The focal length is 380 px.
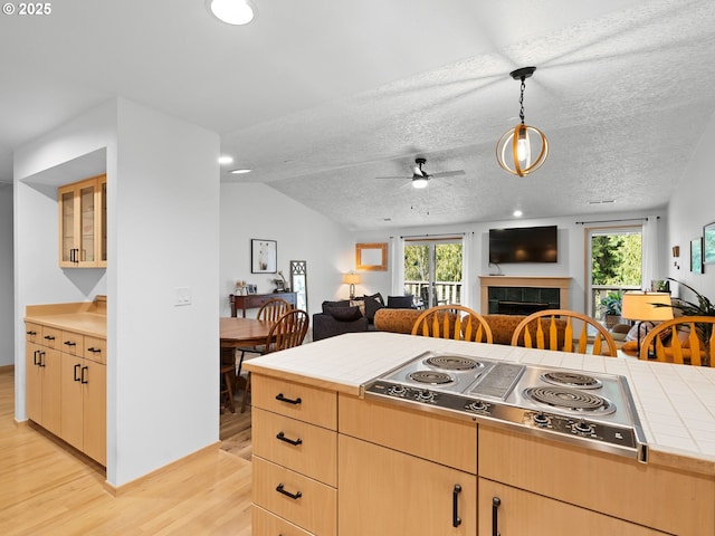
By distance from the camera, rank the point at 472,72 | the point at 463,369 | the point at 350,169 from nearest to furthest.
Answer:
the point at 463,369
the point at 472,72
the point at 350,169

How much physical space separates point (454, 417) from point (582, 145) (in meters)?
4.70

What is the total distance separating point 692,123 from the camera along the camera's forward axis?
12.5ft

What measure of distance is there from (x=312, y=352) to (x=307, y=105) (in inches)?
63.3

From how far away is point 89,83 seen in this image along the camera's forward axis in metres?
2.09

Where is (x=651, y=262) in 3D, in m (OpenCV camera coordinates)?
(5.03, -0.09, 6.46)

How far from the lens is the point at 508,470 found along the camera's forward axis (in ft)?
3.34

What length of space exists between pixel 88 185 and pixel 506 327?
11.6 ft

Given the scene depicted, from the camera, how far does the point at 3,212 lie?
4688 mm

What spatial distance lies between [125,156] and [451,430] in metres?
2.31

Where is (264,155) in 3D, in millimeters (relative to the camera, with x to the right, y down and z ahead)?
(-953, -1147, 3865)

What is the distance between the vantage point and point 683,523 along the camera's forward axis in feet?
2.73

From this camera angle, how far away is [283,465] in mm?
1466

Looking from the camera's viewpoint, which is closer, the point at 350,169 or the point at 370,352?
the point at 370,352

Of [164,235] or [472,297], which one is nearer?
[164,235]

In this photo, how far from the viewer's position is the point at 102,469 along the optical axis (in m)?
2.47

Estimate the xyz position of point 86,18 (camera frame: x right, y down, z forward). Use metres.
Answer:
(-1.12, -1.03, 1.56)

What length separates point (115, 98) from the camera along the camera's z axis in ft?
7.36

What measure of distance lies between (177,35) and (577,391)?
6.95ft

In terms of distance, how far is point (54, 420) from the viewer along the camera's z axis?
2.79 metres

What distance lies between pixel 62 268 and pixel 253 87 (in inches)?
102

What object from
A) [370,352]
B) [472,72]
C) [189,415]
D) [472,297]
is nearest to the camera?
[370,352]

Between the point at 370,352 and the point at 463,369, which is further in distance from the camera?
the point at 370,352
